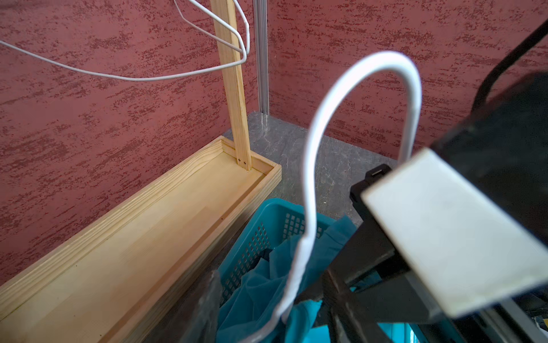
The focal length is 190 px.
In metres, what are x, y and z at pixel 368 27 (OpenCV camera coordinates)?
(0.256, -0.353, 0.508)

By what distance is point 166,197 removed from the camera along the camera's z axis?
0.508 meters

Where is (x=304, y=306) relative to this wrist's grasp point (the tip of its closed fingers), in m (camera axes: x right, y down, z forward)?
(0.018, 0.022, 0.013)

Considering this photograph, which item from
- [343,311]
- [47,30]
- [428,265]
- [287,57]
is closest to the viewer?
[428,265]

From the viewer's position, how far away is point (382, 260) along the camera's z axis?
10.3cm

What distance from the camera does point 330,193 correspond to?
52.2cm

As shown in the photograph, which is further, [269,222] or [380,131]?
[380,131]

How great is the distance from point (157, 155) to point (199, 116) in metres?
0.163

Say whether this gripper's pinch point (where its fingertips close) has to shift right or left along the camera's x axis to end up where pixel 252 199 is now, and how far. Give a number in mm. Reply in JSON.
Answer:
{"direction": "left", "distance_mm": 46}

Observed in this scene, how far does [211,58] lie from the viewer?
1.843ft

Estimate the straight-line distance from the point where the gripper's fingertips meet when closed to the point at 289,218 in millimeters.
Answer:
288

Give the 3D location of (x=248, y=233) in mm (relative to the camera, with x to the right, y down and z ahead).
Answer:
(-40, 101, 329)

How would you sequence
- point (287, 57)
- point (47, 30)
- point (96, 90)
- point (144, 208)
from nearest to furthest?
point (47, 30) → point (96, 90) → point (144, 208) → point (287, 57)

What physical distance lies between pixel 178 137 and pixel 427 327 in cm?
60.9

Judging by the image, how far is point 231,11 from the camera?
334 millimetres

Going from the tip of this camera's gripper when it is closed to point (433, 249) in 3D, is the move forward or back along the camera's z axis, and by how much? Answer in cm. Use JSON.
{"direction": "back", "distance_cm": 5.3}

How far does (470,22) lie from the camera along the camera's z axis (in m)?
0.407

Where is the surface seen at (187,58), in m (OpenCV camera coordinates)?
(-0.219, -0.274, 0.502)

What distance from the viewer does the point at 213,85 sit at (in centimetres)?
60.3

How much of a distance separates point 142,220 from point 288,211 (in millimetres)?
354

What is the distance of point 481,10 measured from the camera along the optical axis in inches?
15.37

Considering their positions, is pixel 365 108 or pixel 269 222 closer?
pixel 269 222

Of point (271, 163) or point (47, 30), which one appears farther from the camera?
point (271, 163)

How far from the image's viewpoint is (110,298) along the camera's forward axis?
0.350 m

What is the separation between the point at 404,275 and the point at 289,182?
1.498 ft

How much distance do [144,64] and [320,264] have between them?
0.510 meters

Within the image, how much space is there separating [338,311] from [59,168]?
0.535 metres
